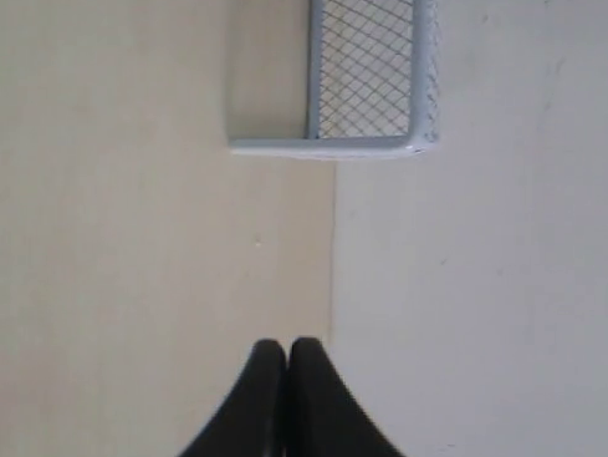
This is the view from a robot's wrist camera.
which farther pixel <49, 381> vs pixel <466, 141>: pixel <466, 141>
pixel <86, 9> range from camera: 28 cm
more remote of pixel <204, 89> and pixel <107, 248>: pixel <204, 89>
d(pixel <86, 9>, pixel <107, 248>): 11 cm
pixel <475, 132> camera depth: 43 cm
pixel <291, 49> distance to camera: 41 cm
